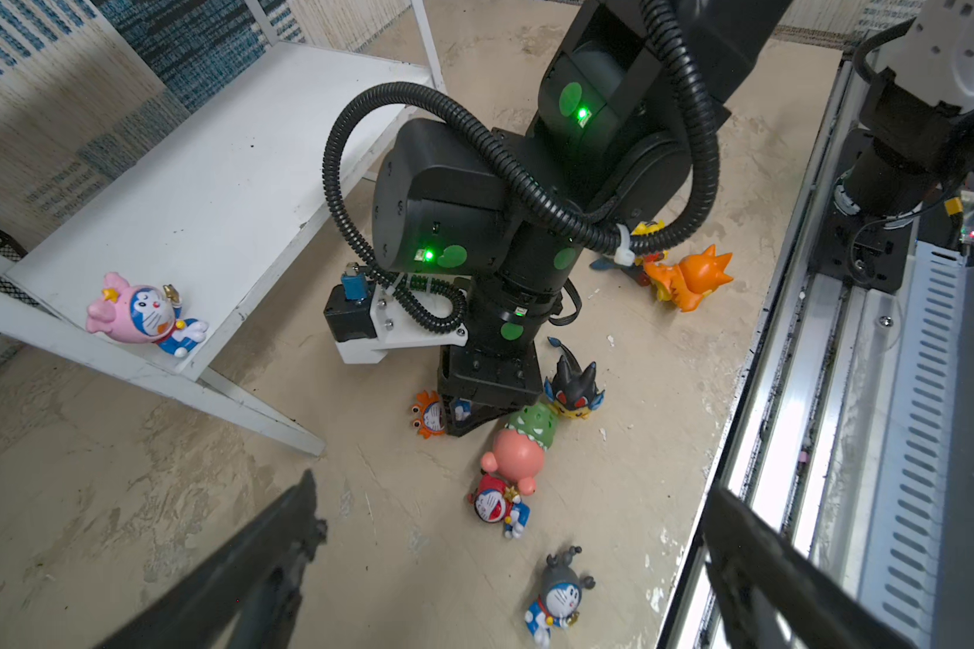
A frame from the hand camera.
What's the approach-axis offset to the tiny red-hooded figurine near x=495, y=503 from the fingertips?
13.2 centimetres
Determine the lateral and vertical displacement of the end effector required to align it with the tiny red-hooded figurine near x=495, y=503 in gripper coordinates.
1.0 centimetres left / 17.8 centimetres down
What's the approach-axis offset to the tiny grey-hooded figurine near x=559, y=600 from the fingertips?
8.3 centimetres
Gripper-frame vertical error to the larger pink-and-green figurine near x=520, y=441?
14.7 centimetres down
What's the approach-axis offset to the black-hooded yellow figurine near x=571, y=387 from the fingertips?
17.3 centimetres
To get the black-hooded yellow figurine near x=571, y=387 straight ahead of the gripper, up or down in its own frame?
down
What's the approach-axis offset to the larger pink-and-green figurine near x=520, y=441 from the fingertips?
15.7 centimetres
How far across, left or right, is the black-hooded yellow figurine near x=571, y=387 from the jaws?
4.8 centimetres right
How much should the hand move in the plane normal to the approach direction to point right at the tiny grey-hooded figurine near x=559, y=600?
3.4 centimetres right / 20.1 centimetres down
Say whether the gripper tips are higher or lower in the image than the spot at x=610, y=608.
higher
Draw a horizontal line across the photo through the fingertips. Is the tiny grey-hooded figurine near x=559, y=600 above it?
no
